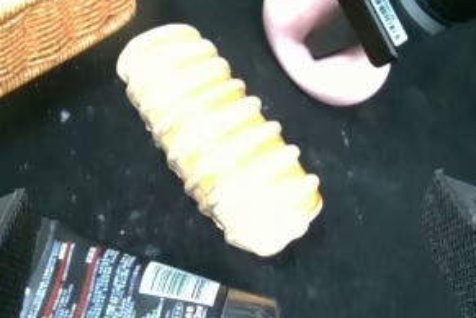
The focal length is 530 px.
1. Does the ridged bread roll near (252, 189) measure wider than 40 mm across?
yes
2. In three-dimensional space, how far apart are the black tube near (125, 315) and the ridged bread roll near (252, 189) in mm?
92
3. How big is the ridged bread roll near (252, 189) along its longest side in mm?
142
